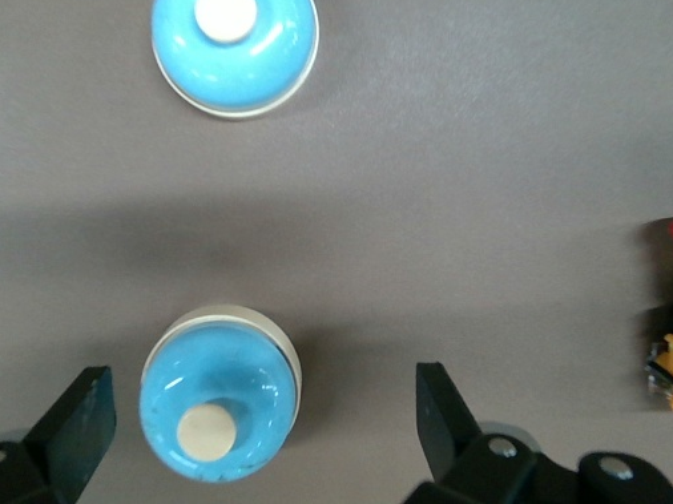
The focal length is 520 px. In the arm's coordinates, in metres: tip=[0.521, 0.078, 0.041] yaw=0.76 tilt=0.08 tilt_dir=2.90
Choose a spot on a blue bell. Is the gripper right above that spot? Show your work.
Blue bell: at (220, 394)
Spot straight below the gripper: (272, 340)
Error right in the image ~ -0.017 m
Error up in the image ~ -0.014 m
Image right, in the arm's axes = (cos(yaw), sin(yaw)) = (cos(0.76), sin(0.76)) = (0.725, 0.689)
Image up, in the arm's axes = (-sin(yaw), cos(yaw)) = (-0.689, 0.725)
Move = error right * image right + error up * image up = -0.017 * (0.725, 0.689) + (-0.014) * (-0.689, 0.725) = (-0.003, -0.022) m
Goal = tip + move = (0.521, 0.078) + (-0.003, -0.022) = (0.518, 0.056) m
Length of the move = sqrt((-0.003)**2 + (-0.022)**2) = 0.022 m
Lined up (within 0.02 m)? 0.022 >= 0.02, so no
